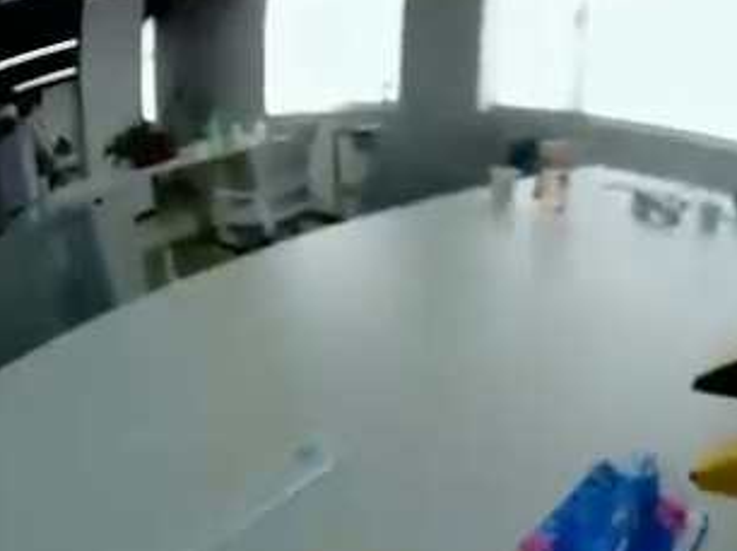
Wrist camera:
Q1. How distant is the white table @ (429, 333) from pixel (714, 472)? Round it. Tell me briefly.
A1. Straight line: 0.5 metres.

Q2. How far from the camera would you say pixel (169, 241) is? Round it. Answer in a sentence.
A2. It's about 4.1 metres away.

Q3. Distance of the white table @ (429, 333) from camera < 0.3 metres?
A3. Nope.

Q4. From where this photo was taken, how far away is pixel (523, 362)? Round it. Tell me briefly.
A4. 0.5 metres.

